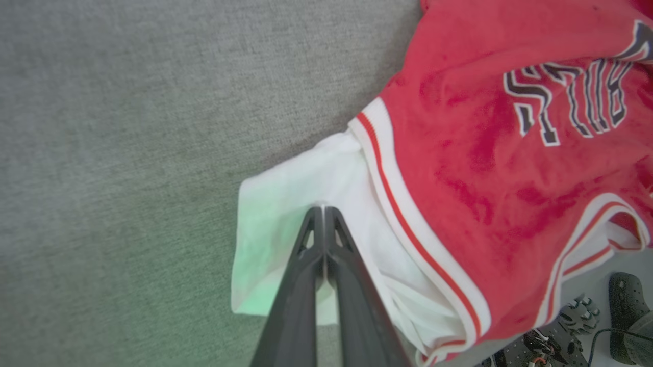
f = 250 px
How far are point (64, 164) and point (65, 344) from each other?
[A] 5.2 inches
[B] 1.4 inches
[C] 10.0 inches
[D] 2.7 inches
D
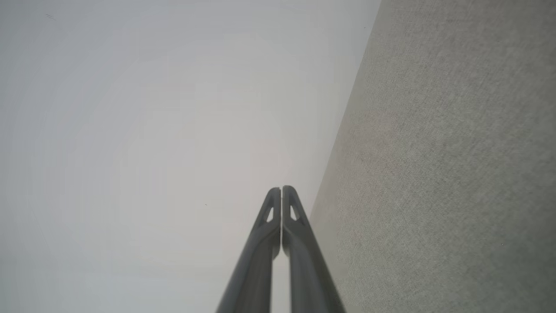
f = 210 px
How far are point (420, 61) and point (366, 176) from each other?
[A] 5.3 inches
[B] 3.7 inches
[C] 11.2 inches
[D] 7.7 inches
A
